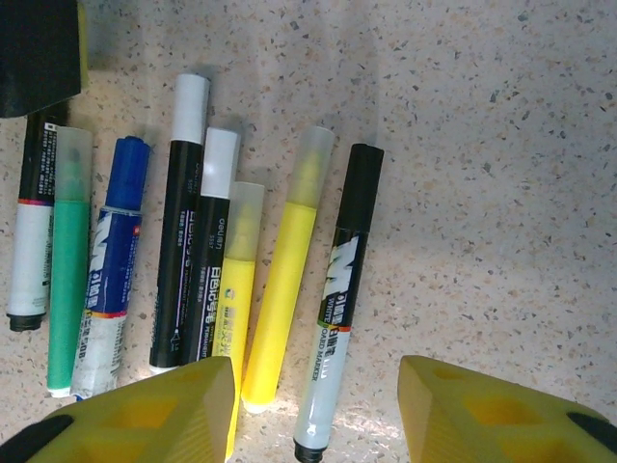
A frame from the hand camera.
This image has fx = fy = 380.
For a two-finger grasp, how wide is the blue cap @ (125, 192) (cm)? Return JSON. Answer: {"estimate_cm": 1.5}
